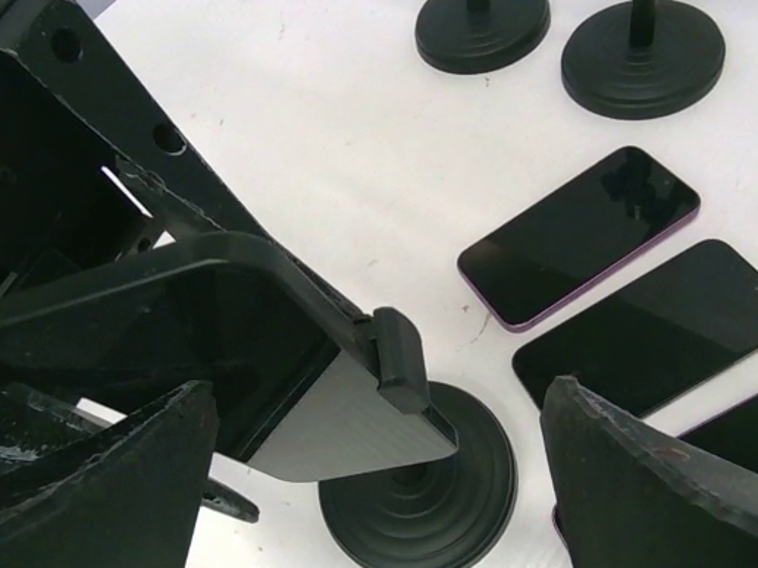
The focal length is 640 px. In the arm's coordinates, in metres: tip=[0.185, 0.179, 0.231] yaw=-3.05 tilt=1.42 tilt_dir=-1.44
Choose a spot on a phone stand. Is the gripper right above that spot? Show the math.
Phone stand: pixel (419, 517)
Spot straight below the gripper: (408, 427)
Error right in the picture ~ -0.043 m
Error up in the picture ~ 0.021 m (as if seen from straight overhead; perspective puts the point's pixel below the landing spot)
Picture right, in the arm's axes = (cos(yaw), sin(yaw)) = (cos(-3.05), sin(-3.05)) = (-0.996, -0.091)
Picture up, in the arm's axes = (-sin(yaw), cos(yaw)) = (0.091, -0.996)
Move = error right * picture right + error up * picture up = -0.043 * (-0.996, -0.091) + 0.021 * (0.091, -0.996) = (0.045, -0.017) m
Target = tip + move = (0.185, 0.179) + (0.045, -0.017) = (0.230, 0.162) m
Length of the move = sqrt(0.045**2 + (-0.017)**2) = 0.048 m
Lined up (within 0.02 m)? 0.048 >= 0.02, so no
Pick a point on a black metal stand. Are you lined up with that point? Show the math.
Black metal stand: pixel (644, 53)
Spot straight below the gripper: (408, 427)
Error right in the picture ~ 0.135 m
Error up in the picture ~ 0.332 m
Picture right, in the arm's axes = (cos(yaw), sin(yaw)) = (cos(-3.05), sin(-3.05)) = (-0.996, -0.091)
Picture up, in the arm's axes = (-sin(yaw), cos(yaw)) = (0.091, -0.996)
Move = error right * picture right + error up * picture up = 0.135 * (-0.996, -0.091) + 0.332 * (0.091, -0.996) = (-0.104, -0.343) m
Target = tip + move = (0.185, 0.179) + (-0.104, -0.343) = (0.081, -0.164) m
Length of the move = sqrt((-0.104)**2 + (-0.343)**2) = 0.358 m
Lined up (within 0.02 m)? 0.358 >= 0.02, so no
